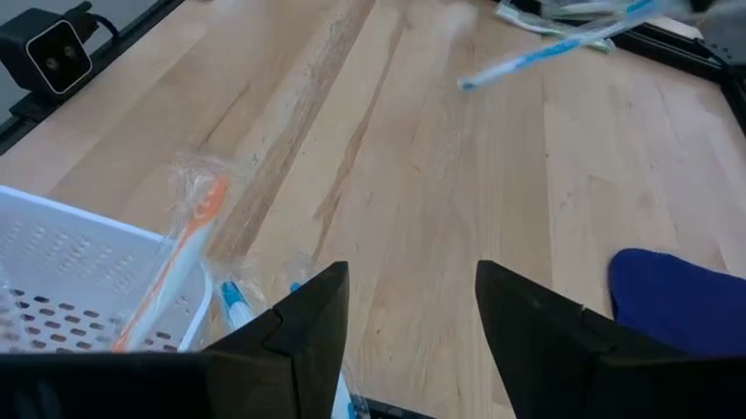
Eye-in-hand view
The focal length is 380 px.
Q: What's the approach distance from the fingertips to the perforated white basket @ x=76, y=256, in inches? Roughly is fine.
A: It's 3in.
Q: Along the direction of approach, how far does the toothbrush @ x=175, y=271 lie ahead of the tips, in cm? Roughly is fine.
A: Something like 4cm.
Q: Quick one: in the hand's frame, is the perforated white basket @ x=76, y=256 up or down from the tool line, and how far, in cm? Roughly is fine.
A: The TCP, moving up or down in the tool frame to center on the perforated white basket @ x=76, y=256, needs to go 3cm down.
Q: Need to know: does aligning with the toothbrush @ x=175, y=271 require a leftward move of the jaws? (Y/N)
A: Y
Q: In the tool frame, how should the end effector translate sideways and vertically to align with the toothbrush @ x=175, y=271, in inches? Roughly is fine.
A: The in-plane displacement from the gripper axis to the toothbrush @ x=175, y=271 amounts to 4in left and 1in down.
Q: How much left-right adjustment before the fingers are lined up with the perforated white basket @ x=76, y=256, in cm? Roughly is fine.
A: Roughly 16cm left for the perforated white basket @ x=76, y=256.
